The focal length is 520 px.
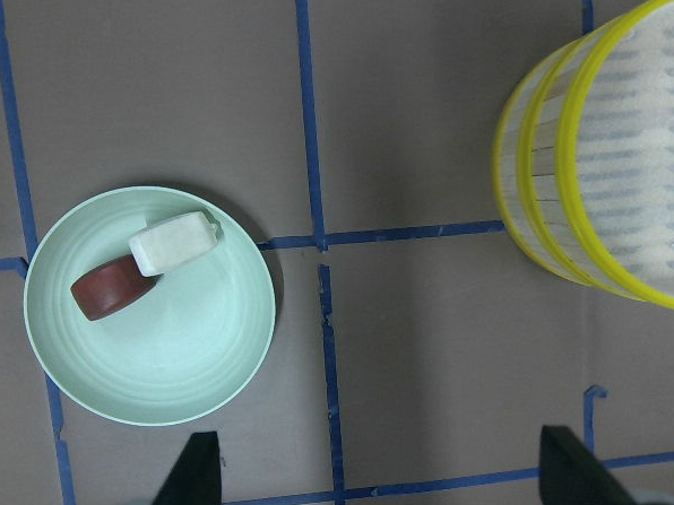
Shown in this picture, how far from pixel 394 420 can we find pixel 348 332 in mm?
94

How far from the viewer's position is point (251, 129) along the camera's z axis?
1.455 ft

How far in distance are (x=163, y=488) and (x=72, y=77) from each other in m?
0.407

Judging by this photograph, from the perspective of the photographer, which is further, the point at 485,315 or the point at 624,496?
the point at 485,315

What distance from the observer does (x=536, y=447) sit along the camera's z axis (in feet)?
1.627

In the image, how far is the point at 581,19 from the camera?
1.486ft

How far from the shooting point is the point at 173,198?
0.424 meters

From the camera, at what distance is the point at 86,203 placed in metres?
0.413

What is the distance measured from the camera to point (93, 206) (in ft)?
1.373

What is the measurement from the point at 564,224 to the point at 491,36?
187 millimetres

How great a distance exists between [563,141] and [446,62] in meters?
0.149

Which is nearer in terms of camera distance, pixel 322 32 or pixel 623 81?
pixel 623 81

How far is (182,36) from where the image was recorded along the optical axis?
0.430 m

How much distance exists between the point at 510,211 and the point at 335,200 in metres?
0.147

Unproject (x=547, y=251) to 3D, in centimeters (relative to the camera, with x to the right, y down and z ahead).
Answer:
(16.8, -0.1, 42.0)

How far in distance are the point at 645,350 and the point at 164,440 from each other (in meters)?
0.452

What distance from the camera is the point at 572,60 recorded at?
36.1 centimetres

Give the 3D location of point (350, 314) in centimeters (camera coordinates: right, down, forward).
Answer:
(1.2, 5.6, 46.9)

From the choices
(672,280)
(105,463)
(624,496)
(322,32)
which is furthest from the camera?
(105,463)

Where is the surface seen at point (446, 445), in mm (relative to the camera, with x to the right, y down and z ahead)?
(102, 181, 489)

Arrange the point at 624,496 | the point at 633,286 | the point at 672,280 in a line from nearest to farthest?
the point at 624,496 → the point at 633,286 → the point at 672,280

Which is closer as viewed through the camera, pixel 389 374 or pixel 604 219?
pixel 604 219

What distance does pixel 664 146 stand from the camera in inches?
15.00
